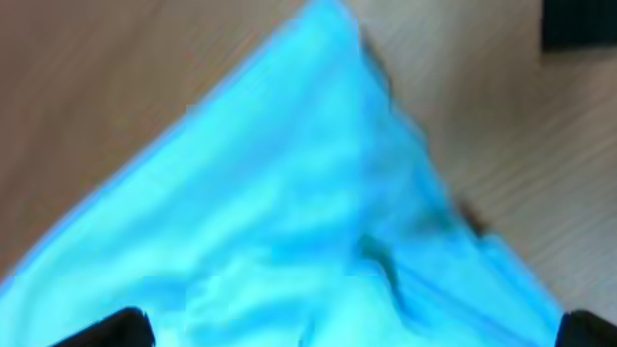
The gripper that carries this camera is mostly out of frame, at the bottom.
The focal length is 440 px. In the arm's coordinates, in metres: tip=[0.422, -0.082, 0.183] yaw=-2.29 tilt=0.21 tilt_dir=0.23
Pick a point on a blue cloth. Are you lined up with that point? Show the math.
Blue cloth: pixel (275, 232)
Going straight down, the gripper lands at: (406, 138)
Error right in the picture ≈ -0.090 m
Error up in the picture ≈ -0.072 m
Picture right, in the arm's axes = (cos(yaw), sin(yaw)) = (cos(-2.29), sin(-2.29)) = (-0.659, -0.752)
Picture up, in the arm's axes = (-sin(yaw), cos(yaw)) = (0.752, -0.659)
Move = error right × picture right + error up × picture up = -0.090 × (-0.659, -0.752) + (-0.072) × (0.752, -0.659) = (0.005, 0.115) m
Target = tip + move = (0.422, -0.082) + (0.005, 0.115) = (0.427, 0.033) m
Distance to move = √(0.005² + 0.115²) = 0.115 m
Lined up (within 0.02 m)? 0.115 ≥ 0.02, so no
